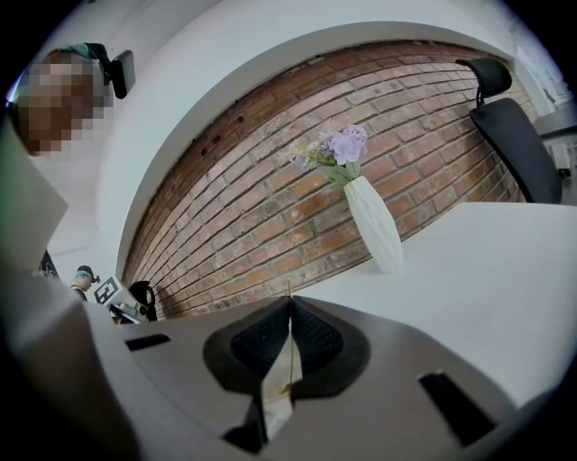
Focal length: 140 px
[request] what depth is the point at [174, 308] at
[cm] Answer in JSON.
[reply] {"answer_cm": 68.2}
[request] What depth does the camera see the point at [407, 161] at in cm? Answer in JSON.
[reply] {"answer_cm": 30.2}
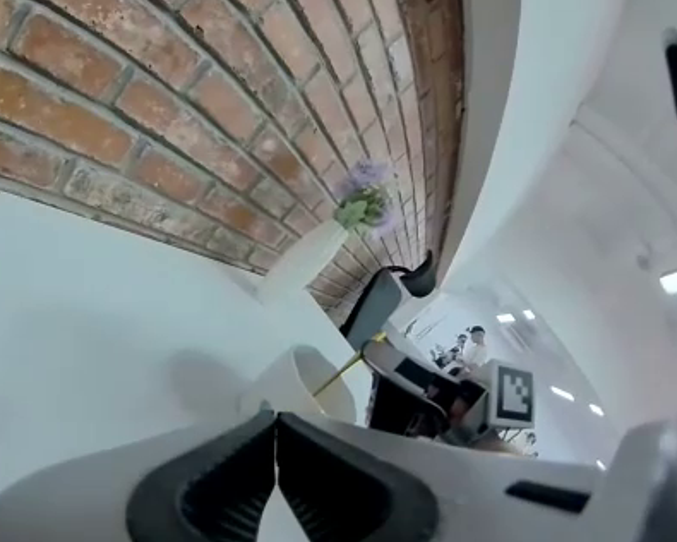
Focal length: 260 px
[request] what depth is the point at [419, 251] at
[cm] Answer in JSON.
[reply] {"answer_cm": 157.9}
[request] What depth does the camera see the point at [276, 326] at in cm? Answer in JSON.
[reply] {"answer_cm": 47.8}
